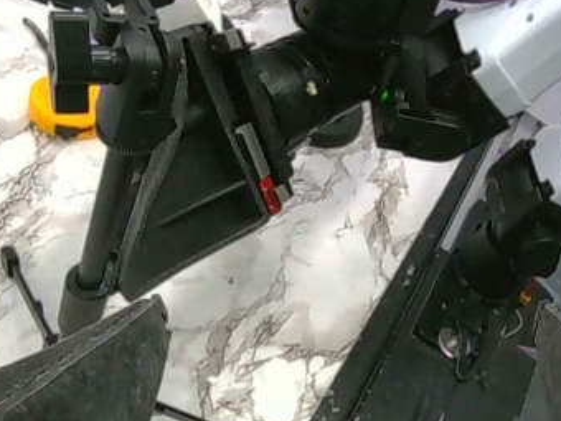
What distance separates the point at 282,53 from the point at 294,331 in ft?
0.738

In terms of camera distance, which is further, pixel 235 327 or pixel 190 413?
pixel 235 327

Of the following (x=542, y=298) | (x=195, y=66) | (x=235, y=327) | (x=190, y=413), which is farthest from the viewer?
(x=542, y=298)

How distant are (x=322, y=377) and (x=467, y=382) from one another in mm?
130

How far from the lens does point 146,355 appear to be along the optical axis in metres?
0.140

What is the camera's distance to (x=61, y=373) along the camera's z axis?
10.5 centimetres

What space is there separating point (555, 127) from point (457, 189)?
20.0cm

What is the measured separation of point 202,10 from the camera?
31.8cm

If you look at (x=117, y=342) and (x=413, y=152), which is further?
(x=413, y=152)

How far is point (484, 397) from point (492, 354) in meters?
0.045

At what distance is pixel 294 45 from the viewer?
367 millimetres

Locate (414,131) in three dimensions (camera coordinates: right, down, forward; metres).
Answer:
(0.081, -0.047, 0.383)

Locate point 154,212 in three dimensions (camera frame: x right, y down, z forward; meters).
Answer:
(-0.056, 0.001, 0.305)

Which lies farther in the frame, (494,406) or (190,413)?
(494,406)

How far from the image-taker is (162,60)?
21.4 cm

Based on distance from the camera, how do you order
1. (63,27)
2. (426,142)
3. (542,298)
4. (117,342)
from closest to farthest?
(117,342) < (63,27) < (426,142) < (542,298)

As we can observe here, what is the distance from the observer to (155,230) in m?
0.310

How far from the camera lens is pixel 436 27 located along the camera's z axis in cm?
38.7

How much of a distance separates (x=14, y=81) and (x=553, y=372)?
52.4cm

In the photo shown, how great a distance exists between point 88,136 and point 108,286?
248 mm

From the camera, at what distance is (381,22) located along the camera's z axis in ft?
1.138

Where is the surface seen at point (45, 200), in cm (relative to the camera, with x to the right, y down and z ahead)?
(-16.8, -0.7, 49.7)

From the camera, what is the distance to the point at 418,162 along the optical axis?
0.672 m
